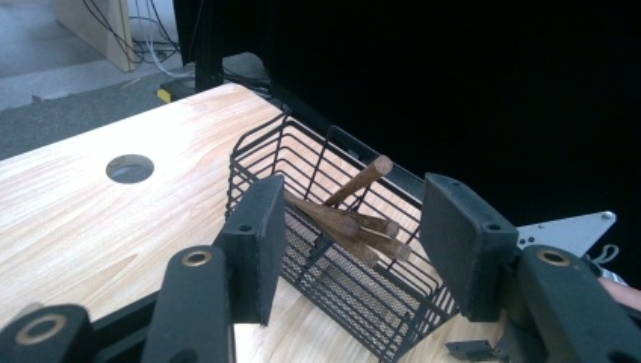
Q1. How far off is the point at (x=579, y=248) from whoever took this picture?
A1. Looks like 27.7 centimetres.

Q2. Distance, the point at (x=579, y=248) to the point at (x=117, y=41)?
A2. My estimate is 172.5 centimetres.

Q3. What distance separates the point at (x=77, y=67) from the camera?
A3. Looks like 143.7 centimetres.

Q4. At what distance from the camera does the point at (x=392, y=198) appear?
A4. The camera is 46.5 centimetres from the point at (x=392, y=198).

